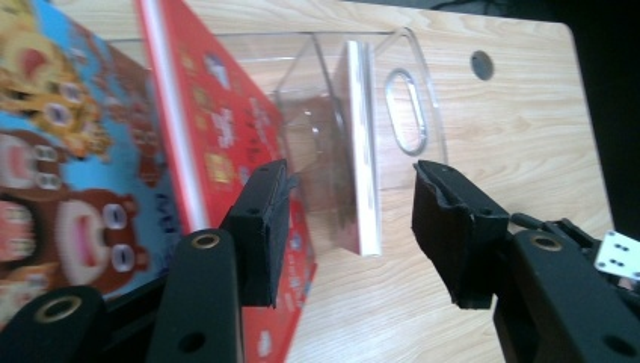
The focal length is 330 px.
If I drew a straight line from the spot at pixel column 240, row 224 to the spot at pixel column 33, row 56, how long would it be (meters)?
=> About 0.111 meters.
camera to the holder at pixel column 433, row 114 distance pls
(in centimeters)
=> It's about 27.8 centimeters away.
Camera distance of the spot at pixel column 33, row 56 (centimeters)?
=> I'd say 11.9 centimeters.
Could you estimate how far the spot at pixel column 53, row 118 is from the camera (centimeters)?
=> Its depth is about 12.0 centimeters.
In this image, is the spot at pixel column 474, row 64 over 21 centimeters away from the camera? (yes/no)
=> Yes.
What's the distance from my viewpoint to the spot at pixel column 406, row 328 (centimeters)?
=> 40.8 centimeters or so.
